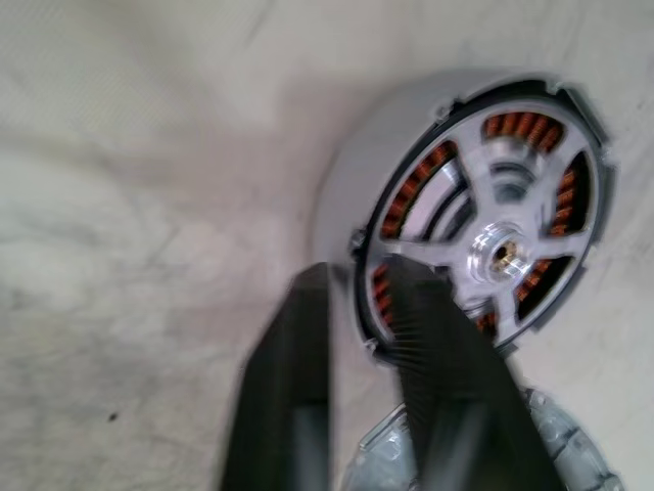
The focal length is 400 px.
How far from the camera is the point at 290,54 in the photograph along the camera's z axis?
0.100 metres

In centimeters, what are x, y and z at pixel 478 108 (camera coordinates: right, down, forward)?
(4.0, -3.5, 10.3)

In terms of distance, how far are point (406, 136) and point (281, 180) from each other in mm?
35

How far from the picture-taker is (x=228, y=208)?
11.0 cm

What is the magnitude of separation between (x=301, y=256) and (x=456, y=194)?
0.157ft

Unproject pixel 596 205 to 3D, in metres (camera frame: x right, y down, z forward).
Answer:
(0.089, -0.013, 0.129)

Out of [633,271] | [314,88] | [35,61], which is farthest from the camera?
[633,271]

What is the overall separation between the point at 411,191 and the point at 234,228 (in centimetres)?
5.0

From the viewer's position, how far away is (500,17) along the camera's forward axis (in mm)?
121

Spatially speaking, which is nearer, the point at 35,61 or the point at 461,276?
the point at 35,61

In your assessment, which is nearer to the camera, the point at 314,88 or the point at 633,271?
the point at 314,88

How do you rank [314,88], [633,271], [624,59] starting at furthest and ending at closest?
[633,271]
[624,59]
[314,88]

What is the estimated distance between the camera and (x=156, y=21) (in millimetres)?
86

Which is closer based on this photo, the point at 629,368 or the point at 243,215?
the point at 243,215

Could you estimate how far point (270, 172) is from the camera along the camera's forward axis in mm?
110

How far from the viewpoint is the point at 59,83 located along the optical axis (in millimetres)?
83

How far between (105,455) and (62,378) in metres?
0.032

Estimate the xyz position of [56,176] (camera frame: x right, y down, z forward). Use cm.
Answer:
(-6.0, -1.5, 9.0)

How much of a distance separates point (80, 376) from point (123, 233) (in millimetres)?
45

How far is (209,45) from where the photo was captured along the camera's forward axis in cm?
9.2

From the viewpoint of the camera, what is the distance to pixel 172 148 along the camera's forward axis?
9.8 cm

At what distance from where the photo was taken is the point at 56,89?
0.275 ft

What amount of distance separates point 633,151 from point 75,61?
0.215 metres
